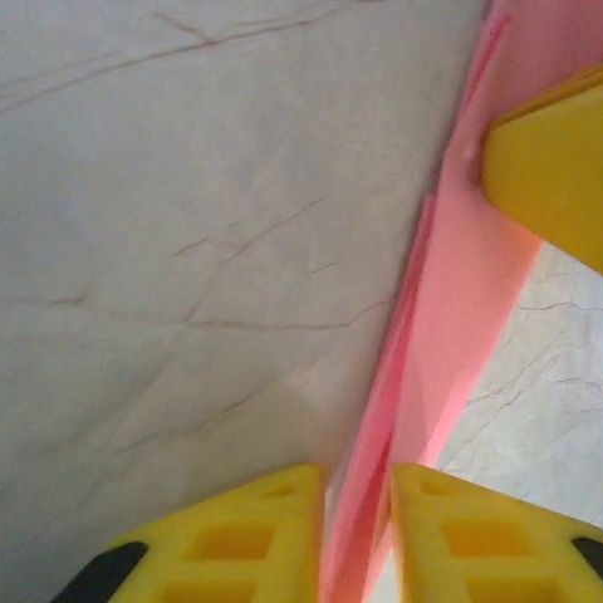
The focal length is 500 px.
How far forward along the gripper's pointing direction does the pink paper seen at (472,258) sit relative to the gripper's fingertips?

37 millimeters

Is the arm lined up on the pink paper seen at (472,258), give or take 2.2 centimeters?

No

